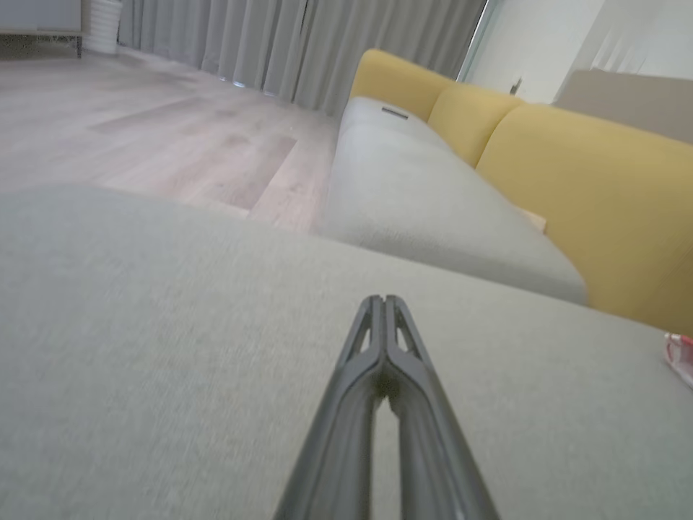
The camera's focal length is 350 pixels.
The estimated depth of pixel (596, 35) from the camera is 1536mm.
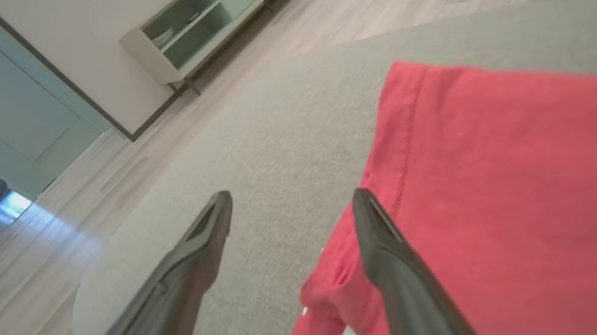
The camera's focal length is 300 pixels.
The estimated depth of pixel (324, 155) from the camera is 266mm.
